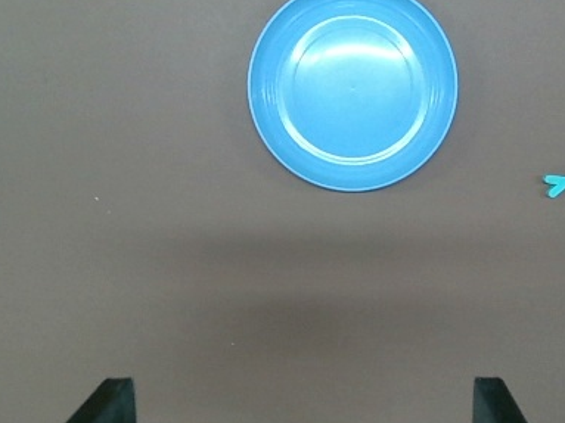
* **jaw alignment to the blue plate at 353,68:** Right by 0.8 inches and up by 5.1 inches.
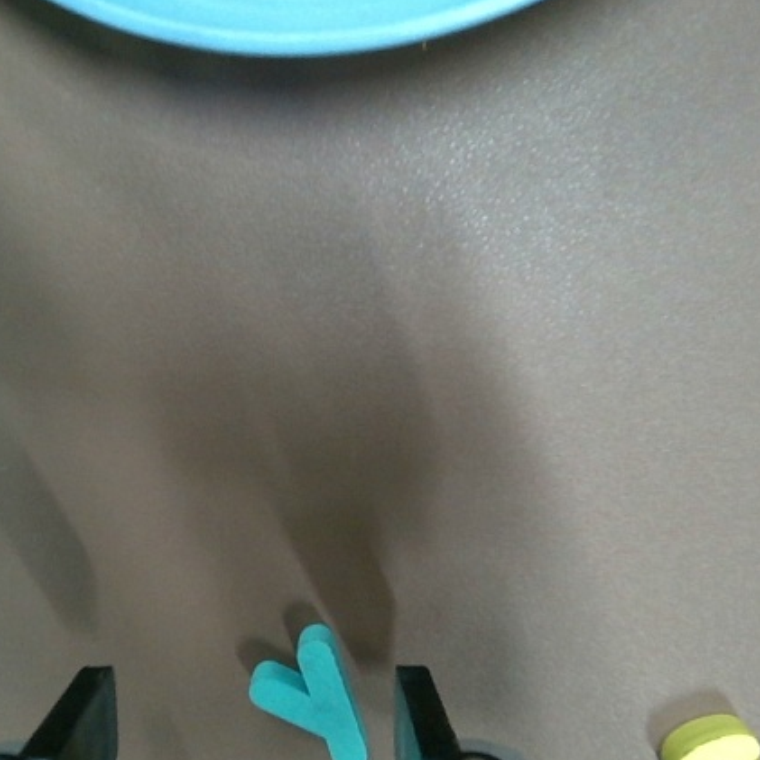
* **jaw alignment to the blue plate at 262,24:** Right by 0.2 inches and up by 5.2 inches.
